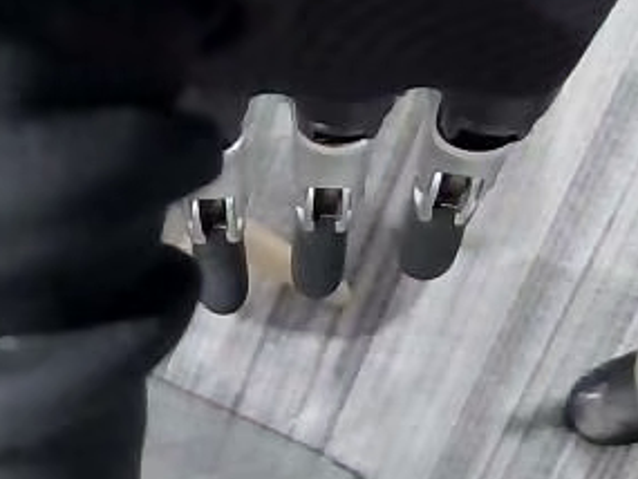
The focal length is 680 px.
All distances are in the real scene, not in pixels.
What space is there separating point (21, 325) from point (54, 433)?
0.010 meters

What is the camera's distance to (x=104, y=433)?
0.059 metres

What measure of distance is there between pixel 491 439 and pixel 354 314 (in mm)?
162

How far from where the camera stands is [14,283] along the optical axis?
0.158 feet

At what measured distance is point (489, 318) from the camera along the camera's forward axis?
1.911 feet

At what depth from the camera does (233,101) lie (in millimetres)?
87

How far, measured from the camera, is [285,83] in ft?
0.281

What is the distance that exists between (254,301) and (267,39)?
588mm

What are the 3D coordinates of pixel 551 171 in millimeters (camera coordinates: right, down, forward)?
(189, -53, 582)

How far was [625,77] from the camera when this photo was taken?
57.3 centimetres

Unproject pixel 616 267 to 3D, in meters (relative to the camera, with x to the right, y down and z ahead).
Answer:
(0.236, 0.024, 0.558)

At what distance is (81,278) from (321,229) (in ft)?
0.432

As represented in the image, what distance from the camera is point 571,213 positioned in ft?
1.877

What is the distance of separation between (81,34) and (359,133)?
0.102 m

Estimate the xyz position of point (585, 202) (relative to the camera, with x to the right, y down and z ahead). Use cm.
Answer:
(21.3, -2.7, 57.0)

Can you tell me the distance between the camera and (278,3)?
6.5cm

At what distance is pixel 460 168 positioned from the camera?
0.149m
